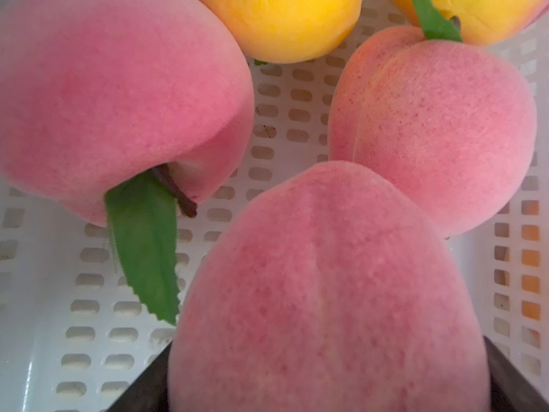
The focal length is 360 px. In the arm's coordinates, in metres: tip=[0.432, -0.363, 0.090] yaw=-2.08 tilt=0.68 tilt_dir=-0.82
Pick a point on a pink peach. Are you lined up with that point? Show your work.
Pink peach: at (327, 336)
Going straight down, the gripper lands at: (324, 359)
Gap right in the picture: about -0.007 m
Gap up in the picture: about 0.015 m
Picture right, in the arm's axes = (cos(yaw), sin(yaw)) = (cos(-2.08), sin(-2.08)) = (-0.487, -0.873)
Picture up, in the arm's axes = (-sin(yaw), cos(yaw)) = (0.873, -0.487)
Move = gap right * picture right + gap up * picture up = -0.007 * (-0.487, -0.873) + 0.015 * (0.873, -0.487) = (0.017, -0.001) m
New position = tip + move = (0.432, -0.363) + (0.017, -0.001) = (0.449, -0.364) m
Length of the move = sqrt(0.017^2 + (-0.001)^2) = 0.017 m
Lined up (within 0.02 m)? 0.017 < 0.02, so yes
